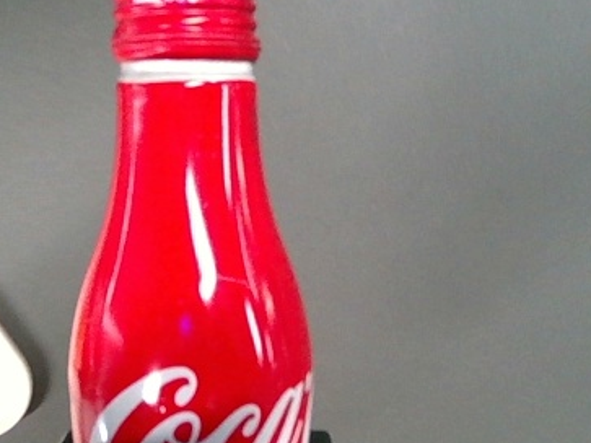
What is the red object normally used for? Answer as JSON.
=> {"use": "holding a drink"}
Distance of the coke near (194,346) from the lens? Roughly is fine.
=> It's 107 millimeters away.
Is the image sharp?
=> No, it looks somewhat soft and grainy.
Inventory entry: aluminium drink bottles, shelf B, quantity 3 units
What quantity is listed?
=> The listed quantity is 3 units.
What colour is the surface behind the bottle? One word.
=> Grey
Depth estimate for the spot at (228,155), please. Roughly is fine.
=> 113 millimeters from the camera.
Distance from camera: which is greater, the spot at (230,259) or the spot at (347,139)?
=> The farther one is the spot at (347,139).
